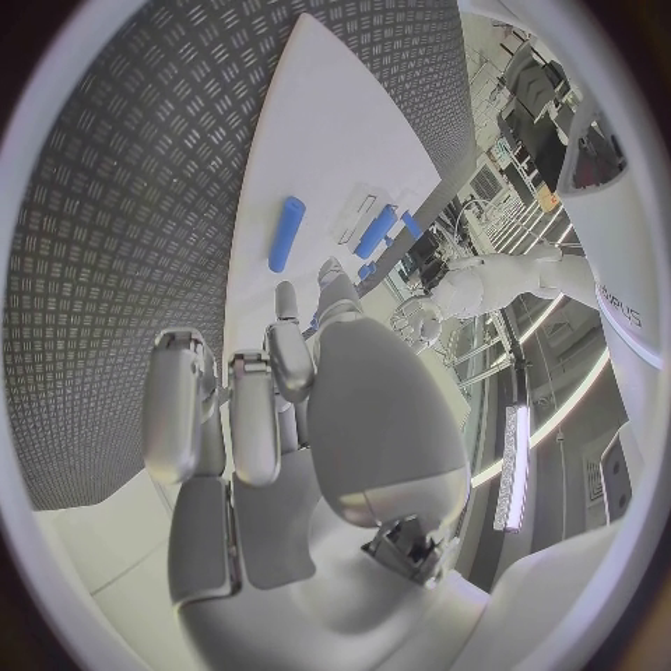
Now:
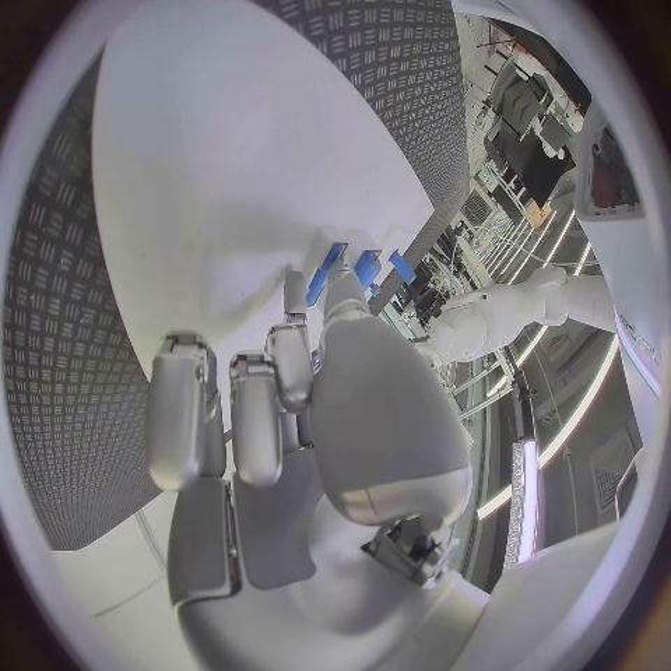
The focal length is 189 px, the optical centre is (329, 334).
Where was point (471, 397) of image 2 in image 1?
[471, 368]
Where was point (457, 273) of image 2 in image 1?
[462, 242]
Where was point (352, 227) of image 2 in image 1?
[377, 185]
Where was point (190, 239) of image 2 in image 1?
[291, 173]
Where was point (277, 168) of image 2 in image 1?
[342, 140]
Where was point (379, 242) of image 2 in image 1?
[395, 199]
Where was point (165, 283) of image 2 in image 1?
[268, 198]
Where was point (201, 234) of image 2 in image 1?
[297, 171]
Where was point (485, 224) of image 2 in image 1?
[495, 201]
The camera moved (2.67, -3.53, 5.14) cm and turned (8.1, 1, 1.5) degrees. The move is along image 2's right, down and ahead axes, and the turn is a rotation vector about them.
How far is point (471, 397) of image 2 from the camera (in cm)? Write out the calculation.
Match in image 1: (471, 368)
Lens distortion: too large to triangulate
Depth by eye ≈ 188.6 cm
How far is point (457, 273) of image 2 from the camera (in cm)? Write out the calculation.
Match in image 1: (462, 242)
Lens distortion: too large to triangulate
Depth by eye ≈ 67.6 cm
